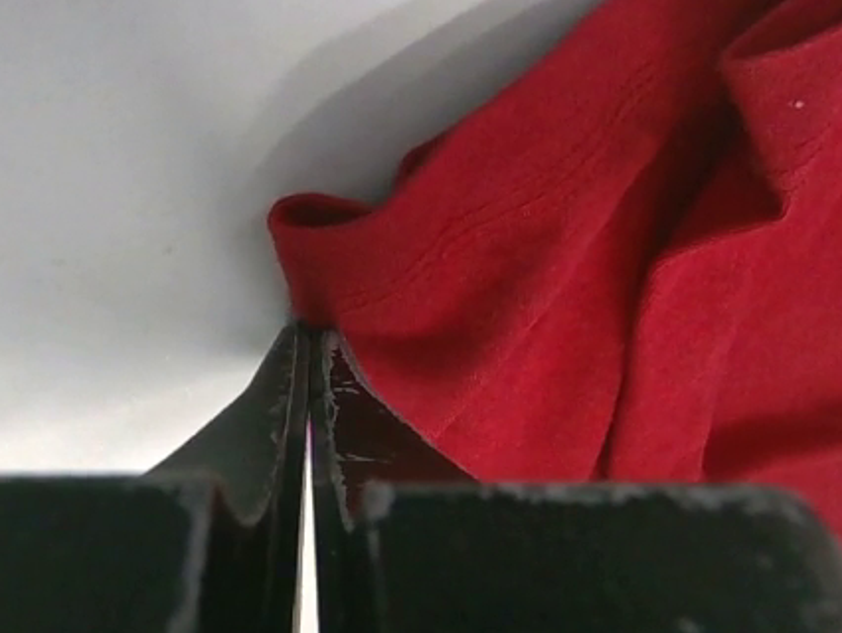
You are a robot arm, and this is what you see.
<question>How far is the dark red t-shirt at pixel (625, 285) in front of your fingers, counting only the gripper's forward direction? Answer in a sentence.</question>
<answer>The axial distance from the jaws to the dark red t-shirt at pixel (625, 285) is 2.6 cm.</answer>
<question>I need to line up with the dark red t-shirt at pixel (625, 285). How far sideways? Answer in a sentence.</question>
<answer>Measured sideways from the fingers, the position of the dark red t-shirt at pixel (625, 285) is 7.4 cm to the right.</answer>
